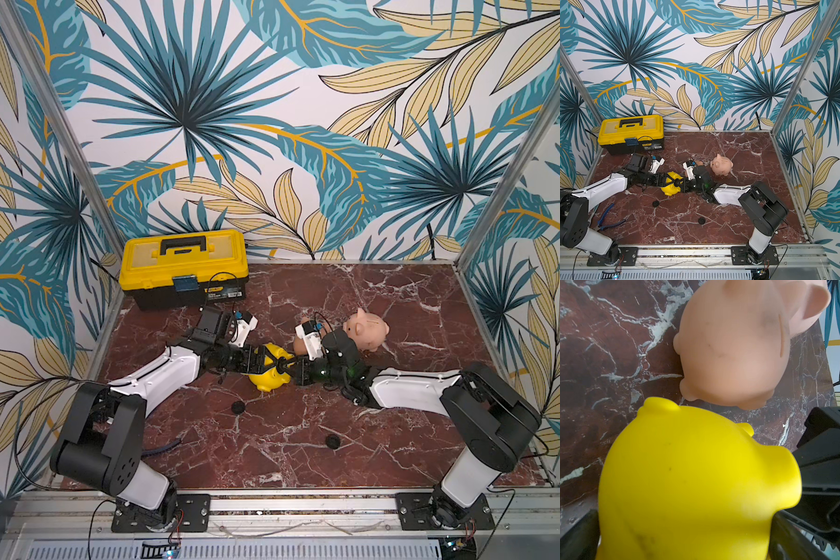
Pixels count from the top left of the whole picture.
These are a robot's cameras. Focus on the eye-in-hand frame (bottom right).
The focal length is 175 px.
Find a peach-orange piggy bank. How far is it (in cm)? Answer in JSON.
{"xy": [734, 350], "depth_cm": 13.5}
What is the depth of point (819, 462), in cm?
10.9
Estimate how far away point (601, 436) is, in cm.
15.3
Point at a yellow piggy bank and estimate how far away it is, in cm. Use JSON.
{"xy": [688, 477], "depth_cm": 7.2}
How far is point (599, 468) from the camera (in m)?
0.150
